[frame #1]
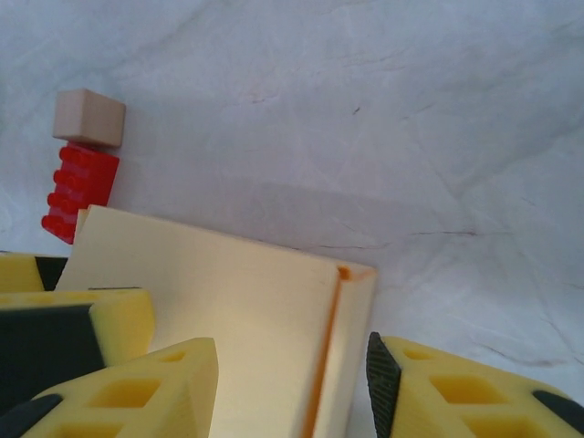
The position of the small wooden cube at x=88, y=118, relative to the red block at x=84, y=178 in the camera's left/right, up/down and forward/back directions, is 0.8 cm to the right, 3.6 cm up and 1.0 cm back.
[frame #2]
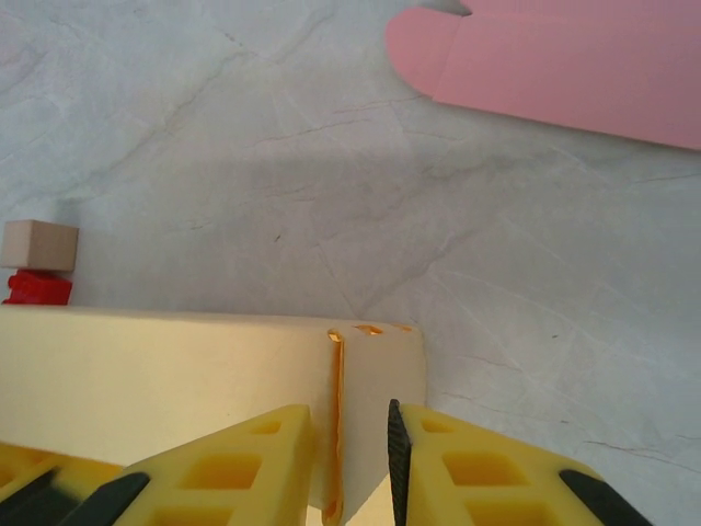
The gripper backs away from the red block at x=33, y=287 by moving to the right.
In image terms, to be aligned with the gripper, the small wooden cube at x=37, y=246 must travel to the right.
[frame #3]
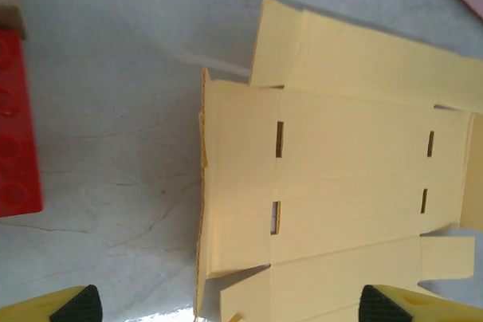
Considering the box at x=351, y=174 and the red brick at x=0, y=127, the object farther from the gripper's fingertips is the box.
